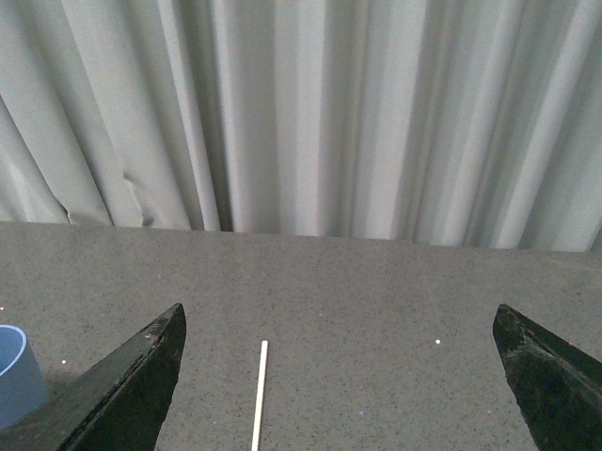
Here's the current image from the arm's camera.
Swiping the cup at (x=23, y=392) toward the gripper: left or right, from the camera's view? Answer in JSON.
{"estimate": "right"}
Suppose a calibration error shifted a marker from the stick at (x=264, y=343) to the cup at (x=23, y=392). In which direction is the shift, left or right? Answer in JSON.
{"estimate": "left"}
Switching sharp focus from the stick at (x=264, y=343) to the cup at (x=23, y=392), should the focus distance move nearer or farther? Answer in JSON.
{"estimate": "nearer"}
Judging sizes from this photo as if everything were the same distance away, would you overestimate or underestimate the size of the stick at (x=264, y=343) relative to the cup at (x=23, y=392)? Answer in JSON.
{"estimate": "underestimate"}
